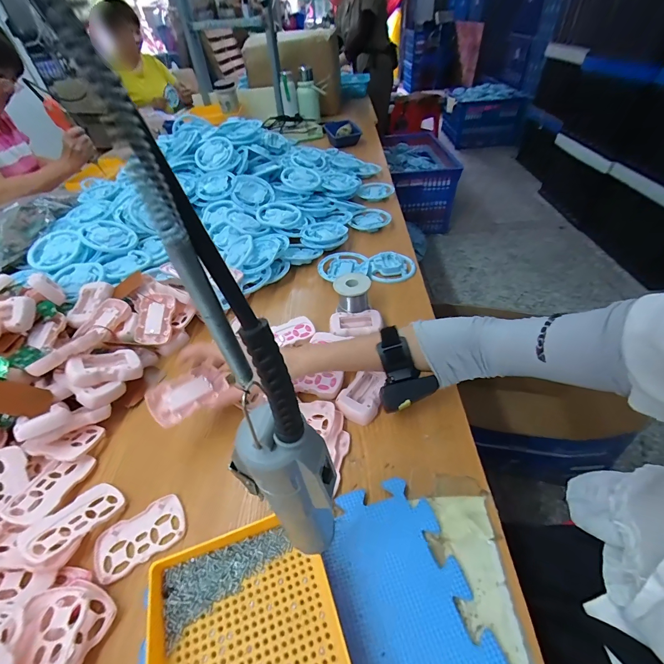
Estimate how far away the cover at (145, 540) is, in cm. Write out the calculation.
Opposite edges: (93, 567), (184, 509)
Actual size ≈ 11.5 cm
Size in pixels = √((184 - 93)² + (567 - 509)²) = 108 px
Focal length ≈ 330 px
Depth = focal length · actual size / size in pixels = 330 · 11.5 / 108 = 35.1 cm
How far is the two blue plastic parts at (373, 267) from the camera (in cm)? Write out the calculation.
Opposite edges: (317, 267), (416, 267)
Actual size ≈ 20.2 cm
Size in pixels = 416 - 317 = 99 px
Depth = focal length · actual size / size in pixels = 330 · 20.2 / 99 = 67.3 cm
